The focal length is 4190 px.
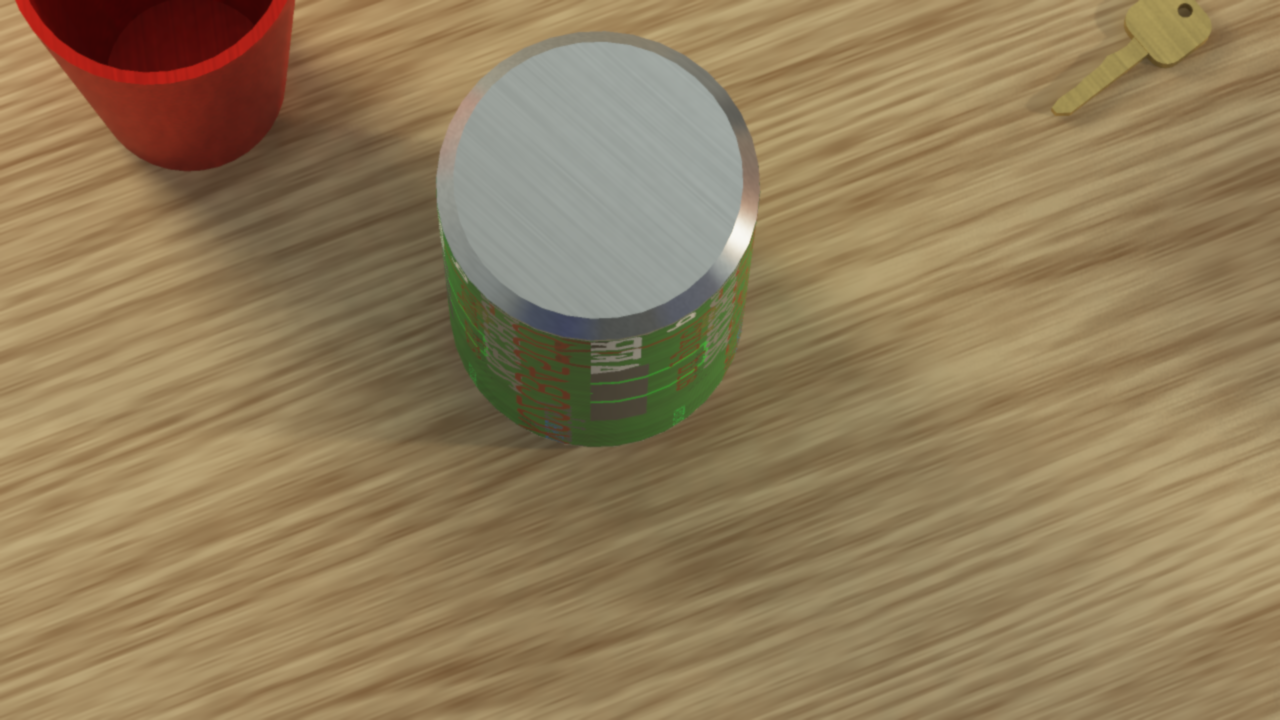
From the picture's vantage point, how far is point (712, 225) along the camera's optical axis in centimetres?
95.1

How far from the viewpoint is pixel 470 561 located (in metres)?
1.043

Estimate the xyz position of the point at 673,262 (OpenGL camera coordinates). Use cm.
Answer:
(0.8, 2.2, -94.9)

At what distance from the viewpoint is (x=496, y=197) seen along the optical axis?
95.2 cm

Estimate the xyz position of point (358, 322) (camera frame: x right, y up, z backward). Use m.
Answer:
(-0.071, 0.009, -1.058)

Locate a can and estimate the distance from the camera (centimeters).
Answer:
(597, 236), 95.0 centimeters

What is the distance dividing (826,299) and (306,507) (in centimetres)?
14.1

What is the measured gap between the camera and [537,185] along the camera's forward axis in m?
0.953

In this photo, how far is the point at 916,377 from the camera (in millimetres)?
1056

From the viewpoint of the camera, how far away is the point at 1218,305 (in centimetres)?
106.2

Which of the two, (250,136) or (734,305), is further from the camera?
(250,136)

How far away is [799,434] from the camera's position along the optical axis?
1.052 m

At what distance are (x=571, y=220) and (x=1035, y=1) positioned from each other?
18.7cm

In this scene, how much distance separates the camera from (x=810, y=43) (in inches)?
42.48

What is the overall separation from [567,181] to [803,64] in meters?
0.142

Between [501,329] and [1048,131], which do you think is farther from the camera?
[1048,131]

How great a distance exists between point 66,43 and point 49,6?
1.5 centimetres
